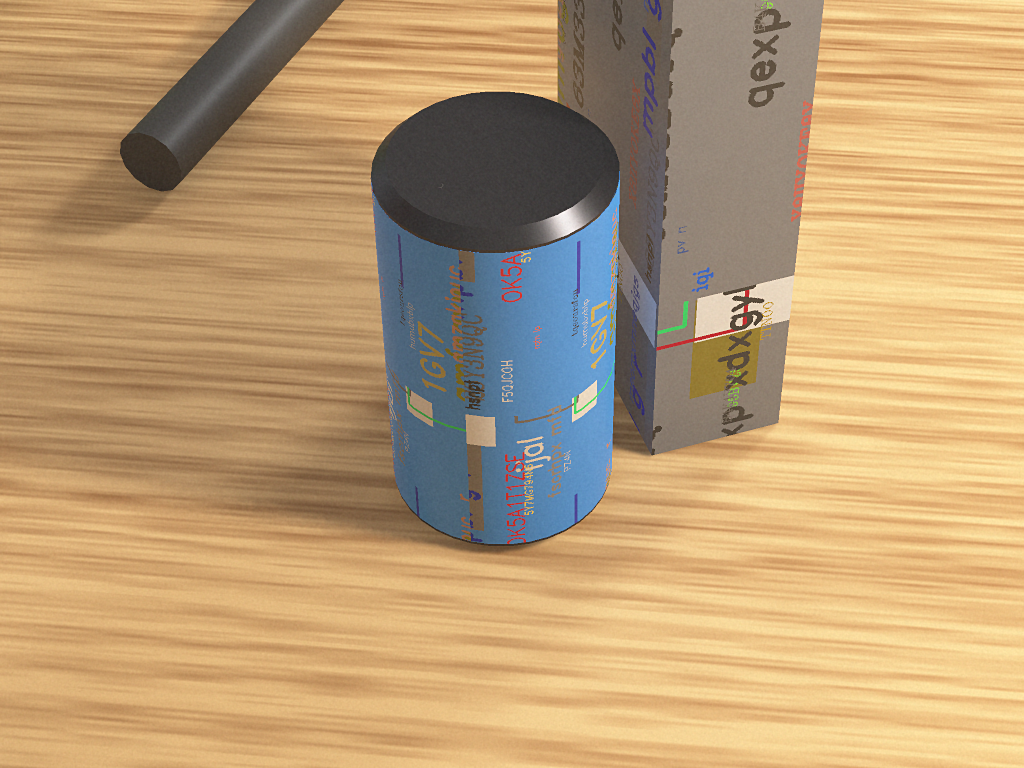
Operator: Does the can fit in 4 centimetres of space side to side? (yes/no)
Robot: no
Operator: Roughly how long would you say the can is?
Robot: 13.2 centimetres
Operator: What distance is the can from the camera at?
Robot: 53.9 centimetres
